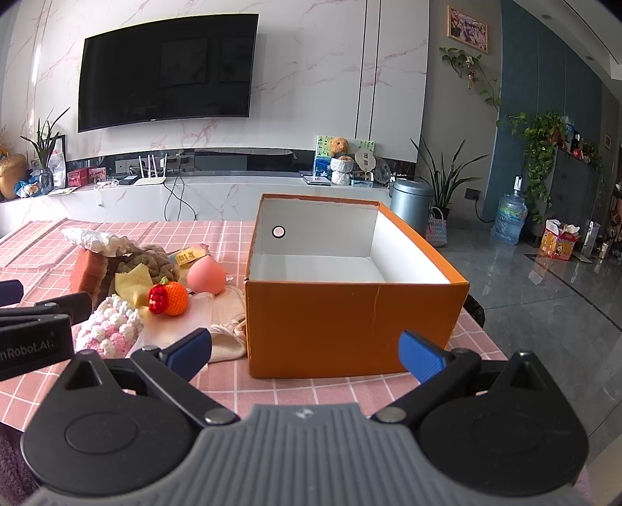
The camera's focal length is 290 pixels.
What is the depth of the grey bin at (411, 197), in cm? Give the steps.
Real size ~ 21.8 cm
Opposite edges: (390, 203), (428, 210)
Apparent size = sqrt((428 - 390)**2 + (210 - 203)**2) = 39 px
Depth = focal length * real size / apparent size = 290 * 21.8 / 39 = 162.1 cm
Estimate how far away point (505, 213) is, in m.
1.94
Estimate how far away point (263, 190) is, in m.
1.58
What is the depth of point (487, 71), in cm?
157.8
